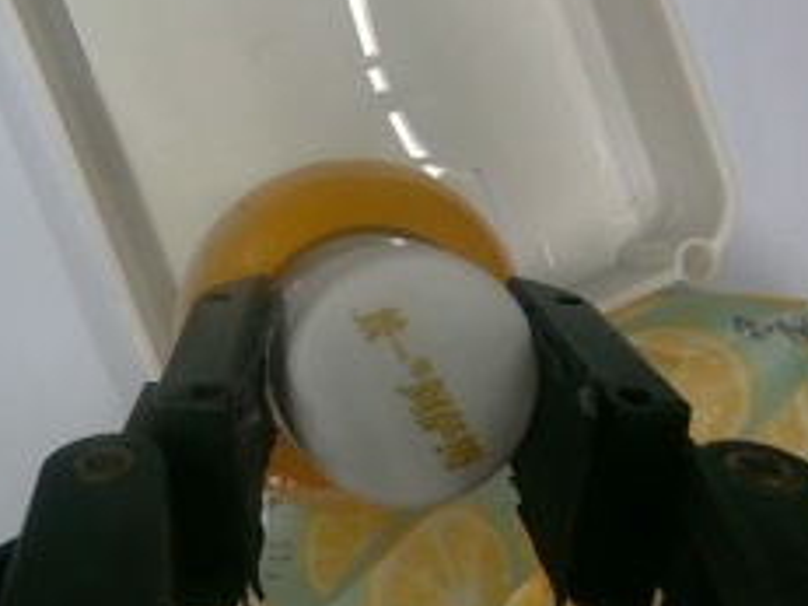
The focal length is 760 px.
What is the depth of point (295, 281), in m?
0.10
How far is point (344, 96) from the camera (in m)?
0.27
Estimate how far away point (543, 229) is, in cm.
28.6
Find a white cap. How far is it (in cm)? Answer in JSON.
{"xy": [407, 369], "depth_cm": 9.1}
